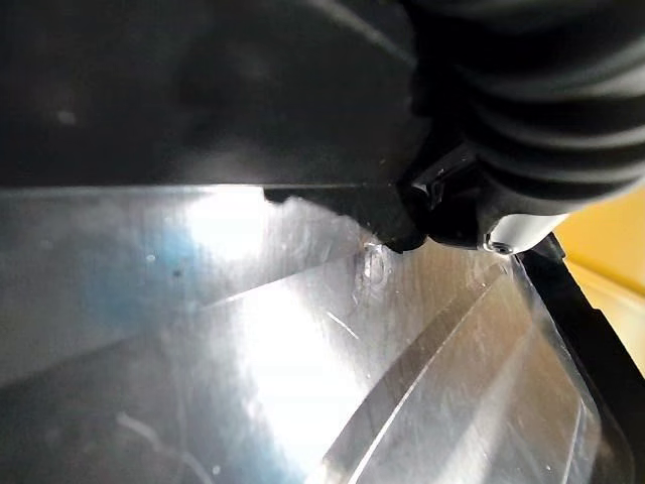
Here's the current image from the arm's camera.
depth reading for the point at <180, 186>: 5.2 centimetres.
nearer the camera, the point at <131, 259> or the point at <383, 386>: The point at <131, 259>.
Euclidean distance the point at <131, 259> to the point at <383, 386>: 5.9 centimetres.
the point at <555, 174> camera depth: 4.8 centimetres.
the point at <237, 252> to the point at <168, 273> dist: 1.2 centimetres.
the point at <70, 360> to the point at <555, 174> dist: 7.5 centimetres.
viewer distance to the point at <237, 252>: 5.6 centimetres.
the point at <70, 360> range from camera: 3.9 centimetres.
